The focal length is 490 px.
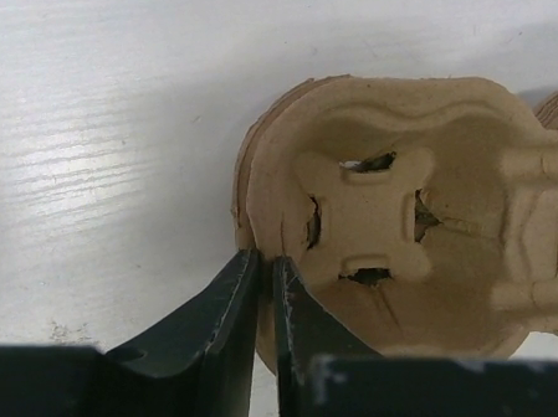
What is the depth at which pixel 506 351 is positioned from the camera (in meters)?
0.170

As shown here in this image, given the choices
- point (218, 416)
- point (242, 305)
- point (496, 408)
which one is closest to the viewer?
point (496, 408)

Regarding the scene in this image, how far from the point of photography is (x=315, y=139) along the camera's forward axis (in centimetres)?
16.7

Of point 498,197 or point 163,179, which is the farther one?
point 163,179

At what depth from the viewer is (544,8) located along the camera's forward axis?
234 millimetres

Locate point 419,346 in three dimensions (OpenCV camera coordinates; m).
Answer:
(0.049, 0.049, 0.171)

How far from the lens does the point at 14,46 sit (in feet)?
0.607

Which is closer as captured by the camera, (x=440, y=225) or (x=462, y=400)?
(x=462, y=400)

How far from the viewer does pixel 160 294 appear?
0.208 metres

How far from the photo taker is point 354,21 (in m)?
0.214

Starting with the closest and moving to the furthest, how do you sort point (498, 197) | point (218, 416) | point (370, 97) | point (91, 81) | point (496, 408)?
1. point (496, 408)
2. point (218, 416)
3. point (370, 97)
4. point (498, 197)
5. point (91, 81)

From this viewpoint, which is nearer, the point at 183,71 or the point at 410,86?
the point at 410,86

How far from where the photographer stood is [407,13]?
0.219 meters

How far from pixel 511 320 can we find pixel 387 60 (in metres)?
0.121

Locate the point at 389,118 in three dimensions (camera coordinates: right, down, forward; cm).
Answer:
(3.6, -2.9, 15.8)

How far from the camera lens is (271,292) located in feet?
0.479

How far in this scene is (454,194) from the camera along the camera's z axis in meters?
0.187

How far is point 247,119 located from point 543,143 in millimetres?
114

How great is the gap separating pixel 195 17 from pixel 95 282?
11.6cm

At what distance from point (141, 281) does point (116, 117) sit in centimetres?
6.8

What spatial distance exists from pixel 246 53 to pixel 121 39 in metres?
0.050

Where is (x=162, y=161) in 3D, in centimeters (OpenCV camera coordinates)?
(-4.8, -1.9, 20.2)
